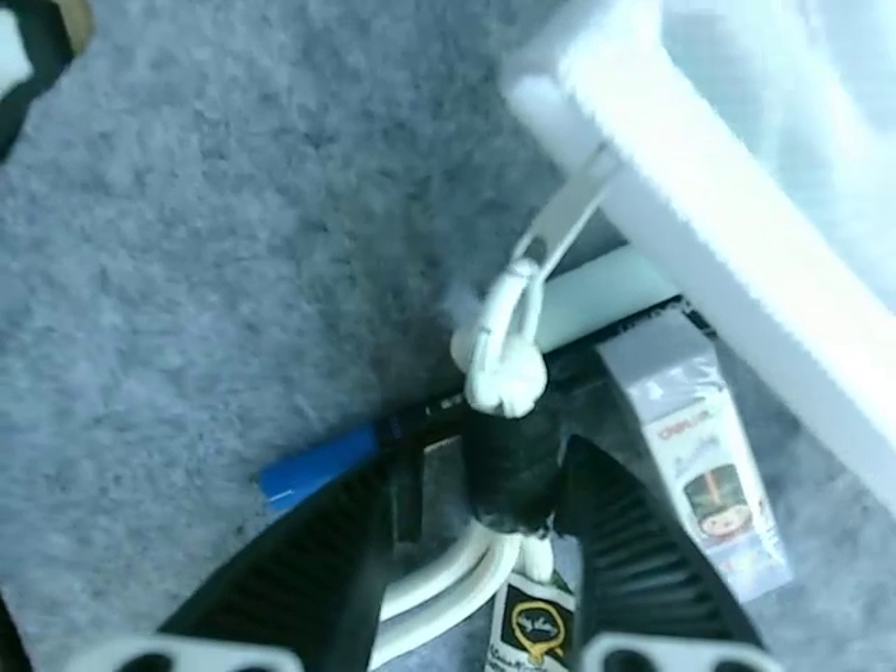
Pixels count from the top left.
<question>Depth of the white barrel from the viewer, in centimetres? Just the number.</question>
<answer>11.1</answer>
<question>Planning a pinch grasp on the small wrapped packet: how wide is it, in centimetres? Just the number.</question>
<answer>1.6</answer>
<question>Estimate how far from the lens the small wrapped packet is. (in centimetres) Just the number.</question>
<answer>10.8</answer>
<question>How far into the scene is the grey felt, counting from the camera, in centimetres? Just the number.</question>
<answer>11.5</answer>
